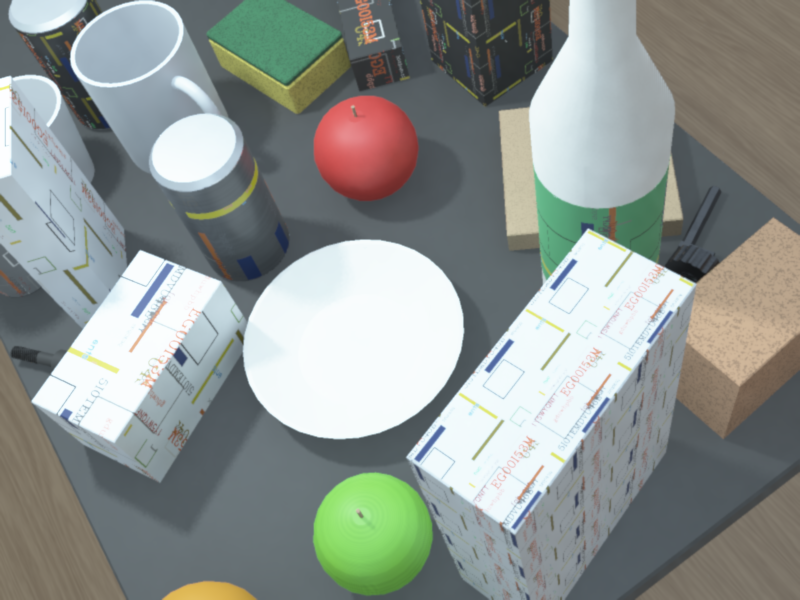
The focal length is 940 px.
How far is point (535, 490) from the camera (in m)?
0.381
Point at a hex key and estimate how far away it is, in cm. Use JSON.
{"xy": [701, 218], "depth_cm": 66.3}
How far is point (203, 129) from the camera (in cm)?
63.3
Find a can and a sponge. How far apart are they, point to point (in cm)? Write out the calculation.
Can: at (220, 196), depth ≈ 62.4 cm
Sponge: at (280, 51), depth ≈ 77.7 cm
Offset in the image plane ≈ 13.9 cm
Depth offset = 77.7 - 62.4 = 15.3 cm
Distance = sqrt(offset in the image plane^2 + depth offset^2) = sqrt(13.9^2 + 15.3^2) = 20.7 cm
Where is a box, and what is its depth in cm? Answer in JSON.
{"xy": [558, 423], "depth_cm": 39.4}
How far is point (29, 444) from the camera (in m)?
1.649
